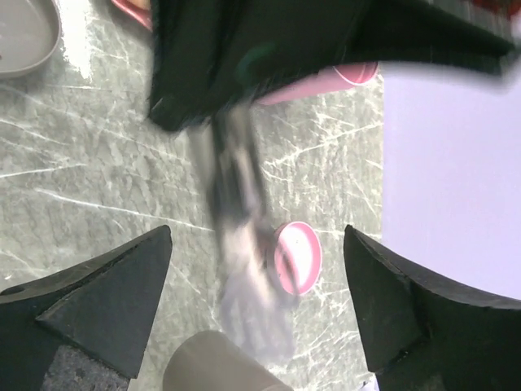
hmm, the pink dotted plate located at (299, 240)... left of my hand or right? right
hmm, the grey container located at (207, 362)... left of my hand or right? left
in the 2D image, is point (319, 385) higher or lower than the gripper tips lower
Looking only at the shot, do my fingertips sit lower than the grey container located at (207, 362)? no
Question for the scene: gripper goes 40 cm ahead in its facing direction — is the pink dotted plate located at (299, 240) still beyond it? no
